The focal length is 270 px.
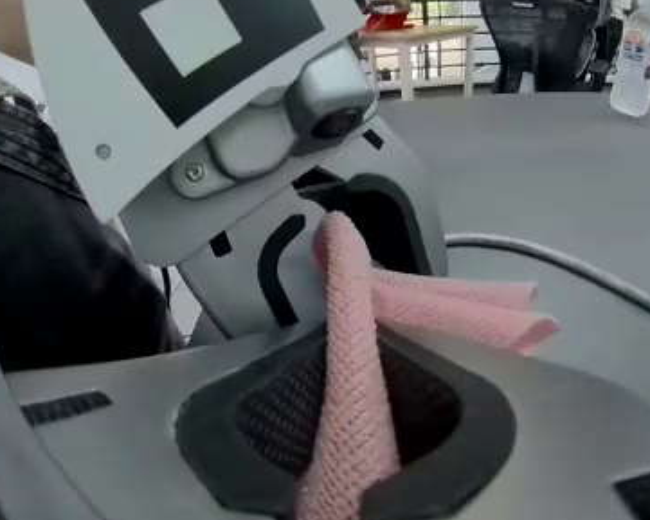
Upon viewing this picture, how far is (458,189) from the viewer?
0.738 ft

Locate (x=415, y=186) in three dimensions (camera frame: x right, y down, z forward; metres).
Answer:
(0.046, -0.036, 0.129)

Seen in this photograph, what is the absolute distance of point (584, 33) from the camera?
0.53 metres

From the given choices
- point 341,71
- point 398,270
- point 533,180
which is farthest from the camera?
point 533,180

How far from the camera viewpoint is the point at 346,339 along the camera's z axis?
7.3 centimetres

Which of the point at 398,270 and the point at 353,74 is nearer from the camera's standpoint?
the point at 353,74

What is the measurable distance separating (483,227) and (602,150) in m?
0.23

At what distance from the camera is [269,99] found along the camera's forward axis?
0.280 feet

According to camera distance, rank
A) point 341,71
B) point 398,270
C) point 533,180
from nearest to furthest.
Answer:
point 341,71
point 398,270
point 533,180

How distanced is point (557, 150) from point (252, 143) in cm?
33.4

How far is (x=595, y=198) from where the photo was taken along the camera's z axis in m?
0.17

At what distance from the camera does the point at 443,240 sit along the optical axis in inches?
5.53

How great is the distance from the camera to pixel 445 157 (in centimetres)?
26.3

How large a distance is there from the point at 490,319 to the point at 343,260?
0.209 feet

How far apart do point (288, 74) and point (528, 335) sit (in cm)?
13.6

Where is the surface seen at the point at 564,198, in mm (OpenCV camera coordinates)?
(213, -42, 185)

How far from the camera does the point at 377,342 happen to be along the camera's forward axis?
0.247 ft

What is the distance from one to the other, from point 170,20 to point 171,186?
0.06 metres

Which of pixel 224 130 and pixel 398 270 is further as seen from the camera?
pixel 398 270

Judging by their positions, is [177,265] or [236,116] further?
[177,265]

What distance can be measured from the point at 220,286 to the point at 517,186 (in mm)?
254

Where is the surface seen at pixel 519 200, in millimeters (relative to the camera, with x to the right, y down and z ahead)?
(169, -44, 198)

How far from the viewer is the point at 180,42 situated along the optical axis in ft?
0.18
